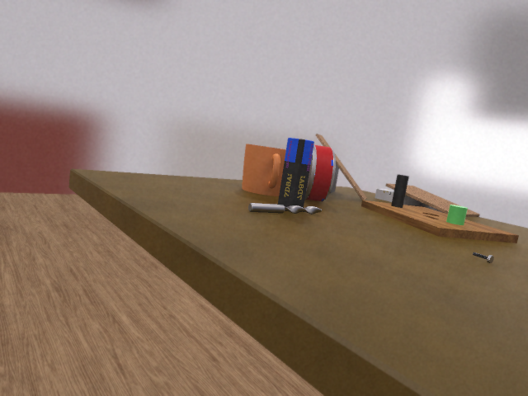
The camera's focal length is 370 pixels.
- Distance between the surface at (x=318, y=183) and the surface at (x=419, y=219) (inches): 5.6 inches
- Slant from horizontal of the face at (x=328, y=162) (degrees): 62 deg
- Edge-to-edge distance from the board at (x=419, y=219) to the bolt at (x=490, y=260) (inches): 3.3 inches
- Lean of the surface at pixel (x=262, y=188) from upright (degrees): 5 deg
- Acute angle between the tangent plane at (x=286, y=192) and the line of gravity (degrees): 0 deg
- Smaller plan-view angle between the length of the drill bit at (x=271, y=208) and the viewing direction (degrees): 60 deg
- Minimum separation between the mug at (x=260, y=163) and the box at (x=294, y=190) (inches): 1.5 inches
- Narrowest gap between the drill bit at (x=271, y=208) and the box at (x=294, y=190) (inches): 0.7 inches
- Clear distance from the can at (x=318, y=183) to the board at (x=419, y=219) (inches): 2.5 inches
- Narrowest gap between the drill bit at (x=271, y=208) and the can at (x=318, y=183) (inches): 3.4 inches
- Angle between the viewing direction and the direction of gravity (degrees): 82 deg
